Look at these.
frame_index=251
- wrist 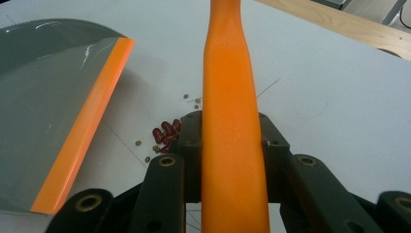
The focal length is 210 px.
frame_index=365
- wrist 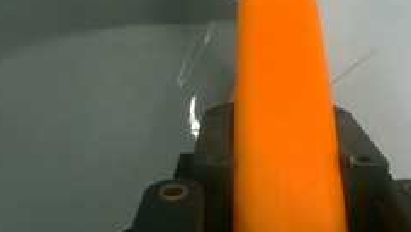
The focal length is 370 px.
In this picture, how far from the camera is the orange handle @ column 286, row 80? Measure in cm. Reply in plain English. Maybe 8.8 cm.
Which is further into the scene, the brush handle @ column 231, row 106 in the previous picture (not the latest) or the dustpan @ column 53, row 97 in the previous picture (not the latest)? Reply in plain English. The dustpan is further away.
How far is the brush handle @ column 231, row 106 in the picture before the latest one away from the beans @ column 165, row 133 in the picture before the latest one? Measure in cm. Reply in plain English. 12.9 cm
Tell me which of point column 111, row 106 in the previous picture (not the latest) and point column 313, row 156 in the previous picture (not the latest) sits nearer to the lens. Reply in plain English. Point column 313, row 156 in the previous picture (not the latest) sits closer.
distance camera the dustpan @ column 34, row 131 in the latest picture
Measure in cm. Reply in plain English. 16.3 cm.
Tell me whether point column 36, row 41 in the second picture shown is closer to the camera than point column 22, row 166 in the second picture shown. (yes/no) no
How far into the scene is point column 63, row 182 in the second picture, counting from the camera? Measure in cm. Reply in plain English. 15.2 cm or so.
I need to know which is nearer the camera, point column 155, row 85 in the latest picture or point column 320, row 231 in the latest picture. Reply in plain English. The nearer one is point column 320, row 231 in the latest picture.
